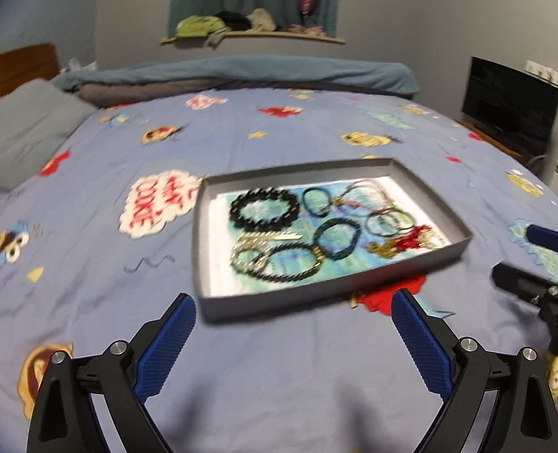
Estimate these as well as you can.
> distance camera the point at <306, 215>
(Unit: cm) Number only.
30.5
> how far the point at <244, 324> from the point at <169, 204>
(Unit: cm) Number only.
20.5
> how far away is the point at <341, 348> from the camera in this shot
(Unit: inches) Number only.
6.9
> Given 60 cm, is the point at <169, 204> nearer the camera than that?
Yes.
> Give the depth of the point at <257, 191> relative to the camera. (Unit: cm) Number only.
33.8
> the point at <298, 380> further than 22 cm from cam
No.
